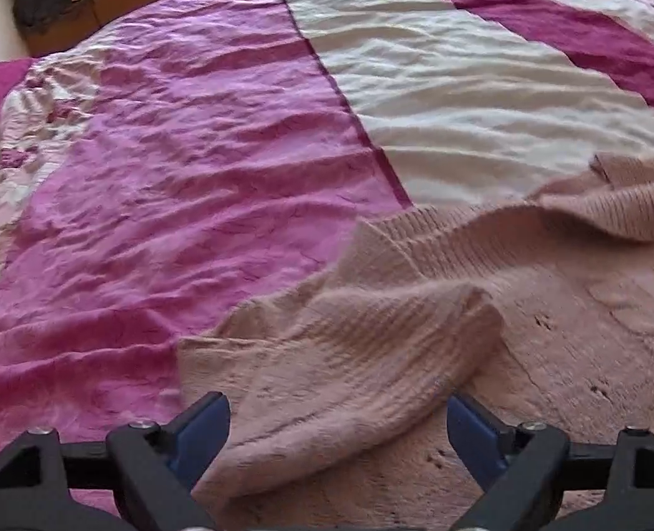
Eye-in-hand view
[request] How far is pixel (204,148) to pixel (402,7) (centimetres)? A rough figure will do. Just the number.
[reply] 51
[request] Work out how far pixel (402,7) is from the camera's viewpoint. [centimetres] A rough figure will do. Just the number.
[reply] 76
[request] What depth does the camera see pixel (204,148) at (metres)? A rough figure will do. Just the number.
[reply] 0.50
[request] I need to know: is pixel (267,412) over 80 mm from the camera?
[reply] yes
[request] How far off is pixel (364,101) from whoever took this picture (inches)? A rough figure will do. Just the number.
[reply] 19
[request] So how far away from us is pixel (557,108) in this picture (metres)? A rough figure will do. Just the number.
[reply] 0.39
